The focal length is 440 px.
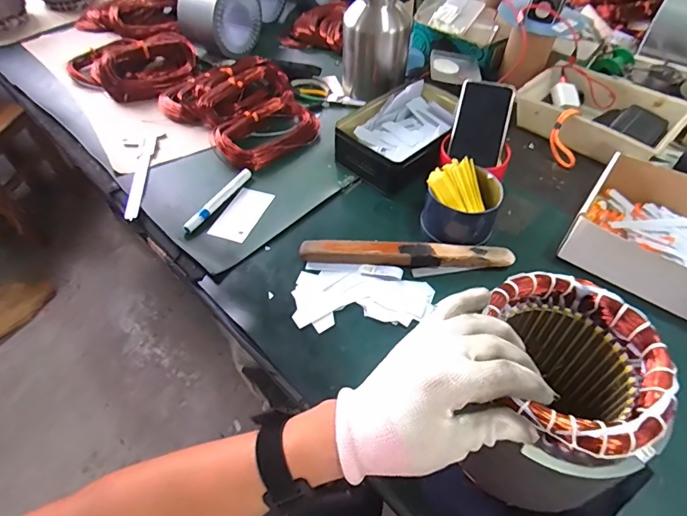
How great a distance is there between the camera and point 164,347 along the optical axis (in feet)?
4.517

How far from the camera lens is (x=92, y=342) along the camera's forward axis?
1.416 meters

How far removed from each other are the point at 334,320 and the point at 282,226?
0.179 metres

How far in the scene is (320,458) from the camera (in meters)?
0.323

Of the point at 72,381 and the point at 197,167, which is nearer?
the point at 197,167

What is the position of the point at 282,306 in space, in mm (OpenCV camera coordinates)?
(-77, 60, 553)

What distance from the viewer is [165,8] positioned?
1.134 meters

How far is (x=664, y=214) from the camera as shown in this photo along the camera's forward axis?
2.046 feet

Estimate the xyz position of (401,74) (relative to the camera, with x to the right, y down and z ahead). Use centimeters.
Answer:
(11.2, -35.8, 82.8)

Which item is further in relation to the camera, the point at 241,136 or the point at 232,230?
the point at 241,136

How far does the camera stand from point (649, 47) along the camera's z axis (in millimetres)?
860

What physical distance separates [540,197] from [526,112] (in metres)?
0.193

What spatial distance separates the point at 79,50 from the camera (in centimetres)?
104.2

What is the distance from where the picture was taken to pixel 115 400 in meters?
1.272

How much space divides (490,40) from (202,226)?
711mm

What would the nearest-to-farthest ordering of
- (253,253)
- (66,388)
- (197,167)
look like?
(253,253), (197,167), (66,388)

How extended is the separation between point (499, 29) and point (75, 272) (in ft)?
5.057

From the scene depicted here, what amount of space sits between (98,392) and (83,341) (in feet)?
0.685

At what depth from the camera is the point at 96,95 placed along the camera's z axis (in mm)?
902

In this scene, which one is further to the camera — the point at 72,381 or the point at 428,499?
the point at 72,381

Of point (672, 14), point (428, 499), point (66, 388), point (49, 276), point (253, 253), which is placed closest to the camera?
point (428, 499)

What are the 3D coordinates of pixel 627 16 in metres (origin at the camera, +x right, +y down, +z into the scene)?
(0.700, -0.597, 1.046)

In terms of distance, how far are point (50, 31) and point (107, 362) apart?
94.3 centimetres
